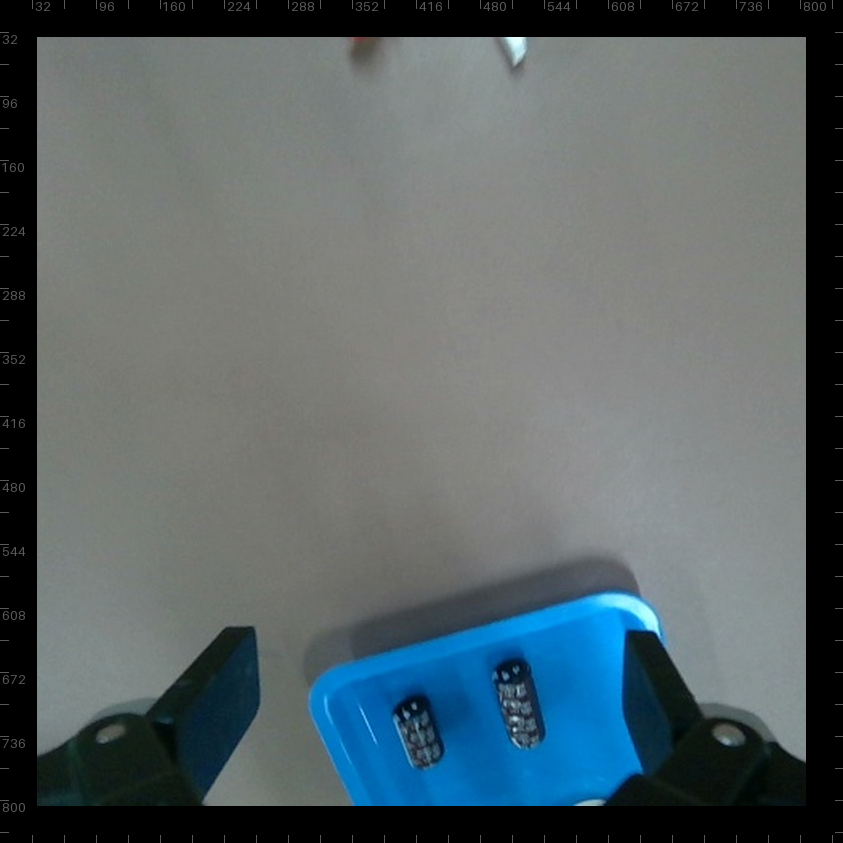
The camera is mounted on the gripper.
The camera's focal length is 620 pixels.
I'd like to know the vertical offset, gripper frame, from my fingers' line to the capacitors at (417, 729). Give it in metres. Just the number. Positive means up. -0.188
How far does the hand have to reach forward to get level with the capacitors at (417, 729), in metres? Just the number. 0.281
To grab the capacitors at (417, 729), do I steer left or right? left
